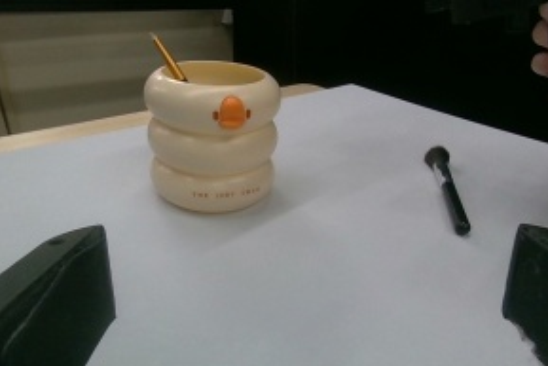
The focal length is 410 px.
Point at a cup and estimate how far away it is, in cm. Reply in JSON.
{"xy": [213, 110], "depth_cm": 27.2}
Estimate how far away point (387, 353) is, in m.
0.22
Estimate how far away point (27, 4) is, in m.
0.97
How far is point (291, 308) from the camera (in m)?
0.24
